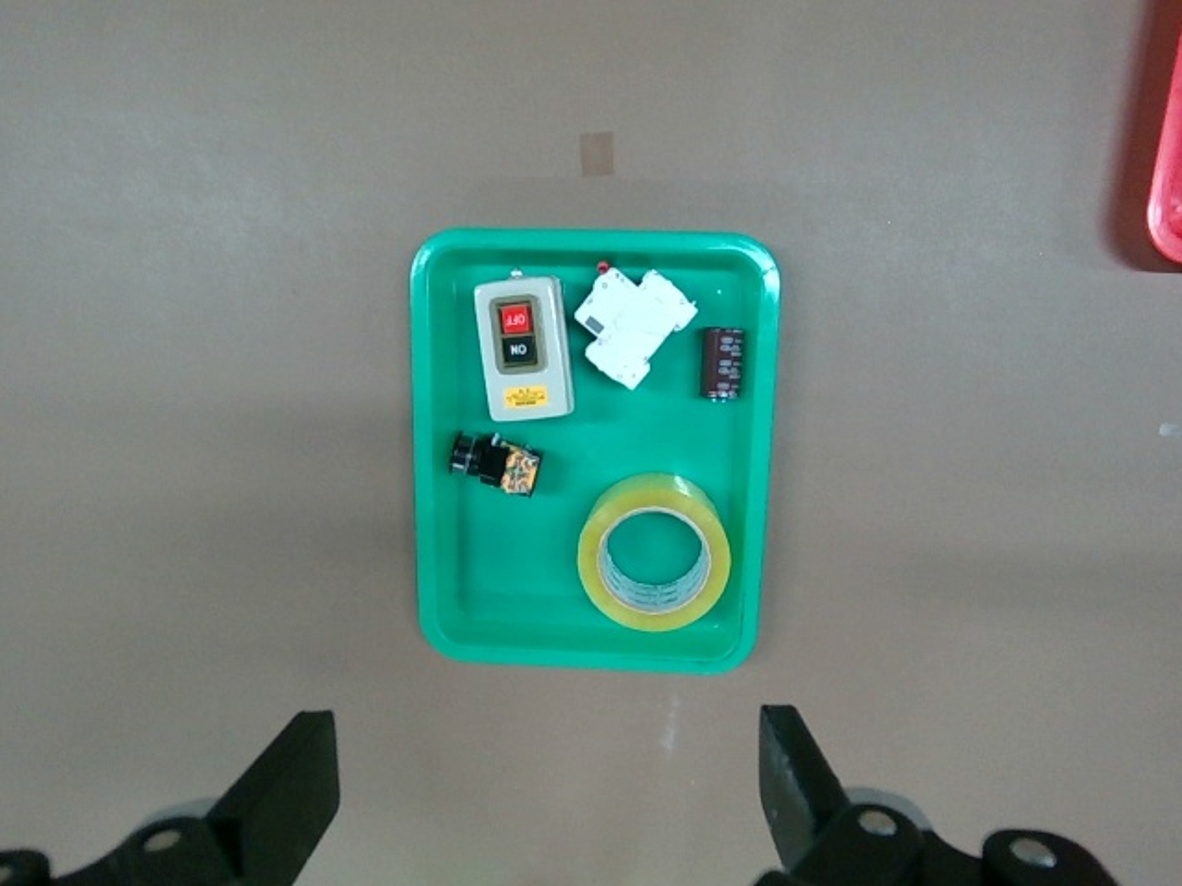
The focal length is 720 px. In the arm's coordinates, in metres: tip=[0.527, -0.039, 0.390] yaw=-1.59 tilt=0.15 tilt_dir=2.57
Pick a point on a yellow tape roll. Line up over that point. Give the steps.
Yellow tape roll: pixel (675, 604)
Spot straight below the gripper: (622, 424)
Error right in the picture ≈ 0.038 m
Error up in the picture ≈ -0.127 m
Picture right, in the arm's axes = (cos(yaw), sin(yaw)) = (cos(-1.59), sin(-1.59)) = (-0.019, -1.000)
Picture up, in the arm's axes = (-sin(yaw), cos(yaw)) = (1.000, -0.019)
Move = error right × picture right + error up × picture up = 0.038 × (-0.019, -1.000) + (-0.127) × (1.000, -0.019) = (-0.128, -0.036) m
Goal = tip + move = (0.527, -0.039) + (-0.128, -0.036) = (0.399, -0.075) m
Distance to move = √((-0.128)² + (-0.036)²) = 0.133 m
Lined up before moving (within 0.02 m)? 0.133 ≥ 0.02, so no
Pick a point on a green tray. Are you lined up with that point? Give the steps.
Green tray: pixel (503, 598)
Spot straight below the gripper: (622, 424)
Error right in the picture ≈ -0.098 m
Error up in the picture ≈ -0.141 m
Picture right, in the arm's axes = (cos(yaw), sin(yaw)) = (cos(-1.59), sin(-1.59)) = (-0.019, -1.000)
Picture up, in the arm's axes = (-sin(yaw), cos(yaw)) = (1.000, -0.019)
Move = error right × picture right + error up × picture up = -0.098 × (-0.019, -1.000) + (-0.141) × (1.000, -0.019) = (-0.139, 0.101) m
Goal = tip + move = (0.527, -0.039) + (-0.139, 0.101) = (0.388, 0.062) m
Distance to move = √((-0.139)² + 0.101²) = 0.172 m
Lined up (within 0.02 m)? 0.172 ≥ 0.02, so no
